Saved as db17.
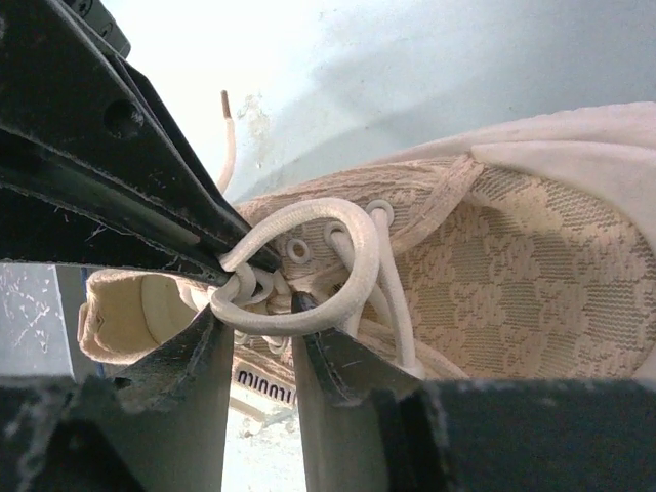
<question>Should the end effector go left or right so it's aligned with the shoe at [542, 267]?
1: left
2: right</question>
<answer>2</answer>
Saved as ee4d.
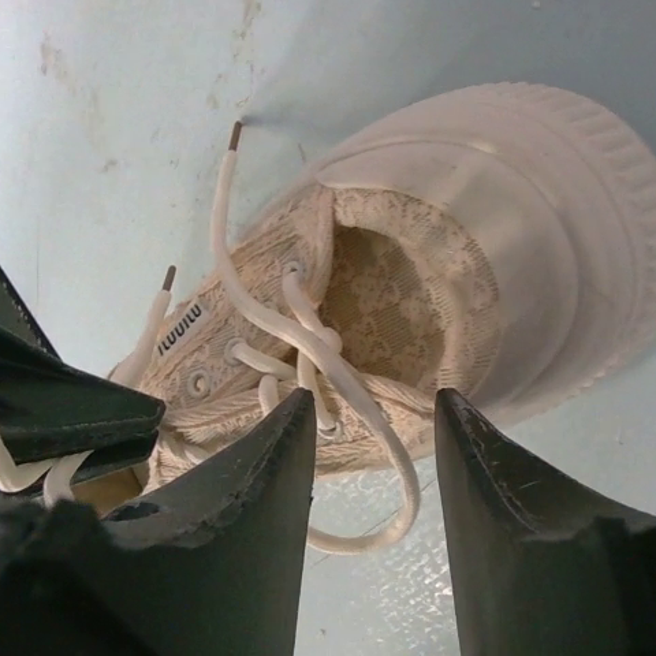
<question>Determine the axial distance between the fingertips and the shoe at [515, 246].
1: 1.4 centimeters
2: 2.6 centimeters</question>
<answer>1</answer>
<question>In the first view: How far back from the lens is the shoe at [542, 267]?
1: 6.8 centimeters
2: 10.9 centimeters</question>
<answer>2</answer>
